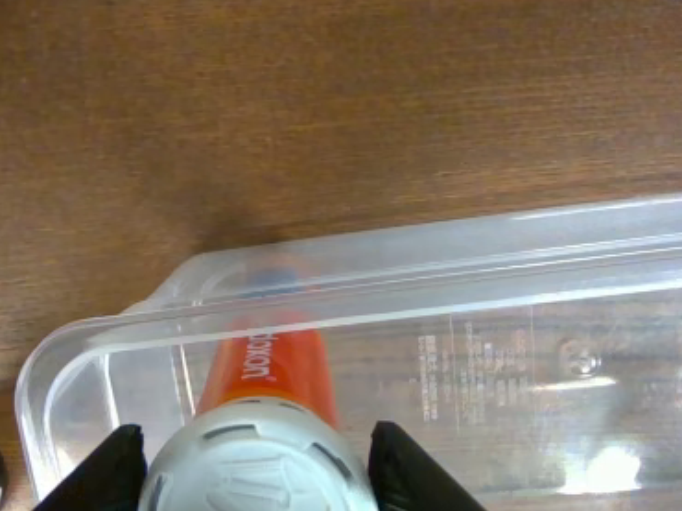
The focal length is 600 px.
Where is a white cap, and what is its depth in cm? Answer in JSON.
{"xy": [255, 502], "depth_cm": 8.0}
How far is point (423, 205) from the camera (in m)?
0.21
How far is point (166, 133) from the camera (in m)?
0.21
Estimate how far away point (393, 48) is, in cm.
20.2
